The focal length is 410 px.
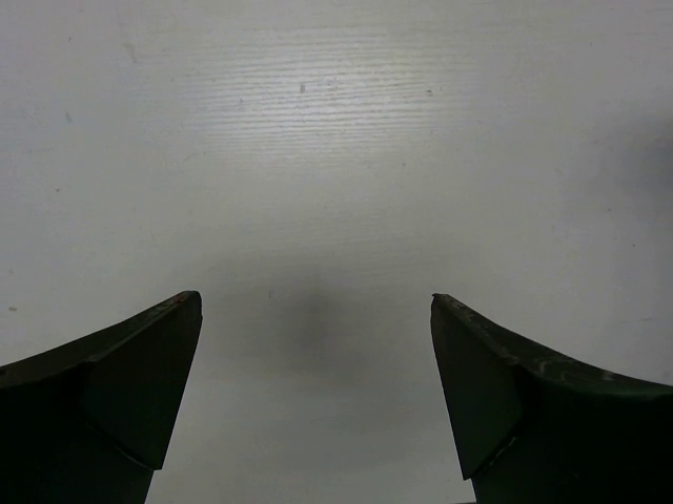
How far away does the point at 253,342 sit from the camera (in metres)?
0.324

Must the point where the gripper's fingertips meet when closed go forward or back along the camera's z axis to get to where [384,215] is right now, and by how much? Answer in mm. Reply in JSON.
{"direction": "forward", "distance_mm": 157}

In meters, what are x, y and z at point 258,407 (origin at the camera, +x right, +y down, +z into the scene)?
(-0.057, 0.124, 0.335)

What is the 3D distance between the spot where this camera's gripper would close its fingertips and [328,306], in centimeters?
17.1

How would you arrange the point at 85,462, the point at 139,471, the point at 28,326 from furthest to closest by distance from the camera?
the point at 28,326
the point at 139,471
the point at 85,462

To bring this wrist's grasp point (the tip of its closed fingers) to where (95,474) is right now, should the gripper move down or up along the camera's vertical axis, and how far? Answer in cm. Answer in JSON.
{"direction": "down", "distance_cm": 2.9}

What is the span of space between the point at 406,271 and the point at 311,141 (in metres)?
0.119

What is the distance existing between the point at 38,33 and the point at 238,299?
0.228 meters

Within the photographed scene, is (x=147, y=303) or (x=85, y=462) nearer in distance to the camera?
(x=85, y=462)

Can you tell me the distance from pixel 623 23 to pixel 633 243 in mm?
157

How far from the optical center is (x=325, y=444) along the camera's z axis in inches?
13.49

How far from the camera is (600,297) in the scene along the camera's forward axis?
32.2cm

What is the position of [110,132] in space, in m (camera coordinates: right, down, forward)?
(-0.154, -0.088, 0.291)

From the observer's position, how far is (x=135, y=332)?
104 millimetres

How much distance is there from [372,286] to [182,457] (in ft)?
0.705

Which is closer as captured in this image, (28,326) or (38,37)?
(38,37)

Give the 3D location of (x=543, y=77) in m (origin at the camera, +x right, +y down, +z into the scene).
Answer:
(0.152, -0.127, 0.289)

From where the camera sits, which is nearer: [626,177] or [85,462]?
[85,462]

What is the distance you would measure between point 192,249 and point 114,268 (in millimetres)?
62

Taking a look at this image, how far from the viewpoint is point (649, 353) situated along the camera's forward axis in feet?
1.090

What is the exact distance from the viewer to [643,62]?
28.8 cm

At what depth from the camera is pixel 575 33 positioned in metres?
0.284

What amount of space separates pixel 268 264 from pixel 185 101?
12.9cm

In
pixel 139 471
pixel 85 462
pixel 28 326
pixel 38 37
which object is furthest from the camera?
pixel 28 326

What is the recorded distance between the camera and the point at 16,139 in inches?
11.42

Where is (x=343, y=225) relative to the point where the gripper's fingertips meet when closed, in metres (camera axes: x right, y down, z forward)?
(0.016, -0.040, 0.158)

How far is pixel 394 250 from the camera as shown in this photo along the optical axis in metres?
0.311
